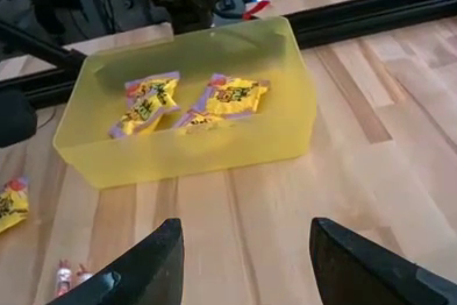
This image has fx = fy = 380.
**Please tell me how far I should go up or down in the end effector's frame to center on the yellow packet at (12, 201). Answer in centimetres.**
11.2 down

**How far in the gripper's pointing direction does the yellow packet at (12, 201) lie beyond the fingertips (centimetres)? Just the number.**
26.8

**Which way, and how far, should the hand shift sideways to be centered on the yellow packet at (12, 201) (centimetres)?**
23.3 to the left

